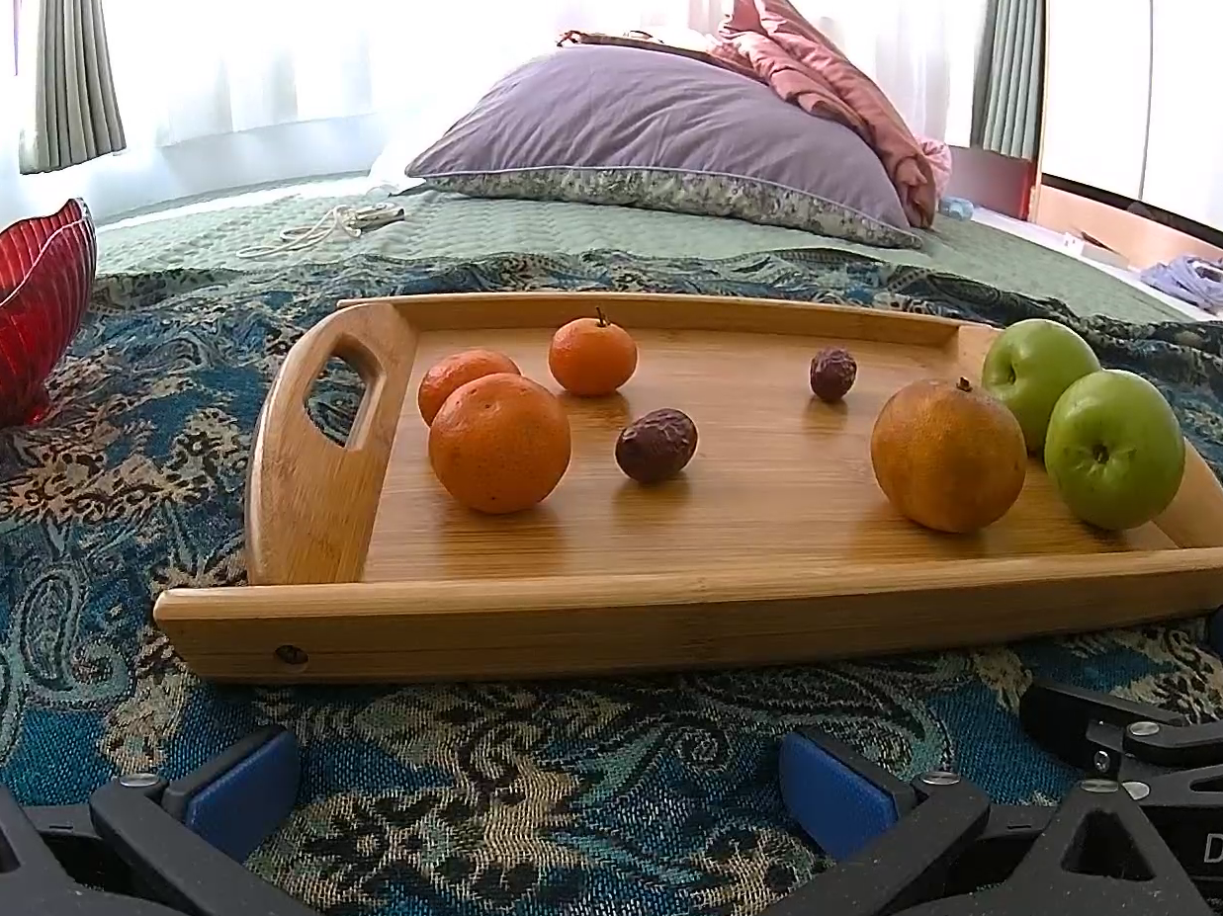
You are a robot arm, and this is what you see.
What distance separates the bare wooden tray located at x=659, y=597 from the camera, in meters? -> 0.154 meters.
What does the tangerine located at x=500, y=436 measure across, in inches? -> 1.5 inches.
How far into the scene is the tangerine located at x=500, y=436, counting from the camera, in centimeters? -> 19.6 centimeters.
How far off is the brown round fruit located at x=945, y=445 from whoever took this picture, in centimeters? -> 18.7 centimeters.
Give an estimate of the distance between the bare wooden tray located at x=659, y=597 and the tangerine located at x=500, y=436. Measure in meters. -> 0.069 meters.
